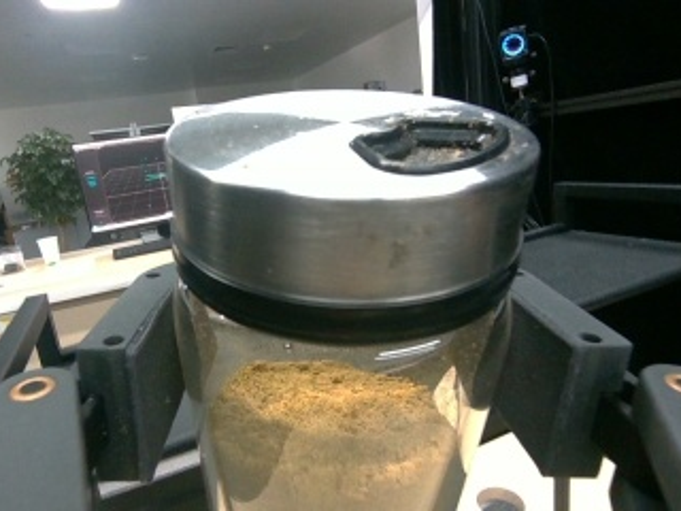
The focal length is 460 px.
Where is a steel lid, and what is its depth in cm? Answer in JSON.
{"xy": [352, 190], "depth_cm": 5.0}
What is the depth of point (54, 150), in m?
3.41
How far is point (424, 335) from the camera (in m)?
0.06
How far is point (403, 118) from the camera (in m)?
0.07
